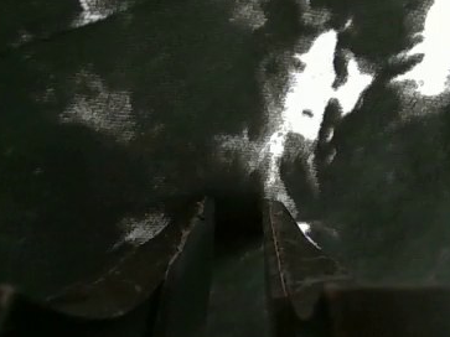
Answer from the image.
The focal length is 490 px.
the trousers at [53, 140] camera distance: 5 inches.
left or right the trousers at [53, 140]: Left.
